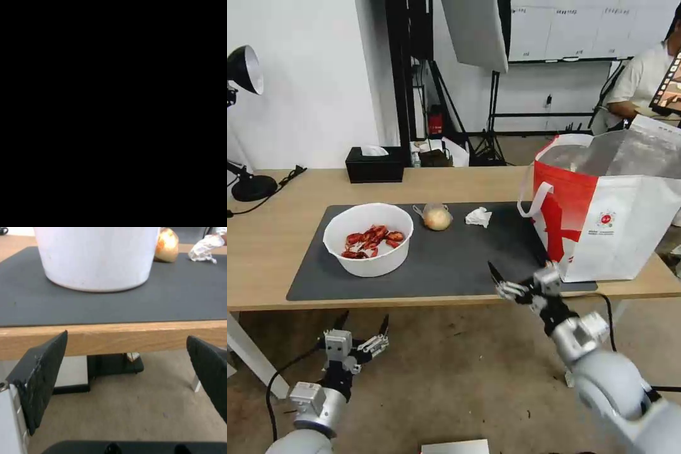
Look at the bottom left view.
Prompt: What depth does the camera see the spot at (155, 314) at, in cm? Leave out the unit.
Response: 19.5

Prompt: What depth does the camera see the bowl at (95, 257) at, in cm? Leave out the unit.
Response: 19.9

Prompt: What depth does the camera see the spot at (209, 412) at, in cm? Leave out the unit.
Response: 104.7

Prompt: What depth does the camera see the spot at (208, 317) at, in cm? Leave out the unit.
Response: 19.5

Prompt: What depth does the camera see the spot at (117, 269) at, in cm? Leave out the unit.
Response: 21.4

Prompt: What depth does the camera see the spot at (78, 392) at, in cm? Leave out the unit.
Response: 109.8

